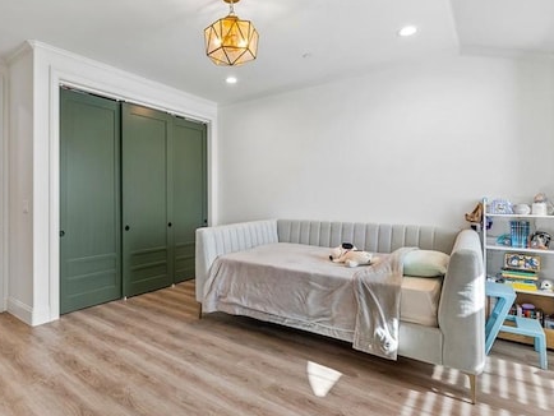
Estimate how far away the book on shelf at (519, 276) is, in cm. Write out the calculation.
Edges: (500, 274), (538, 276)
Actual size ≈ 32.9 cm
Size in pixels = √((538 − 500)² + (276 − 274)²) = 38 px
Focal length ≈ 340 px
Depth = focal length × actual size / size in pixels = 340 × 32.9 / 38 = 294.4 cm
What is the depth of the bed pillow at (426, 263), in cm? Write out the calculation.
Edges: (403, 262), (447, 264)
Actual size ≈ 33.0 cm
Size in pixels = √((447 − 403)² + (264 − 262)²) = 44 px
Depth = focal length × actual size / size in pixels = 340 × 33.0 / 44 = 255.0 cm
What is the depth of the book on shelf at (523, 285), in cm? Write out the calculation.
Edges: (504, 282), (537, 284)
Actual size ≈ 27.1 cm
Size in pixels = √((537 − 504)² + (284 − 282)²) = 33 px
Depth = focal length × actual size / size in pixels = 340 × 27.1 / 33 = 279.2 cm
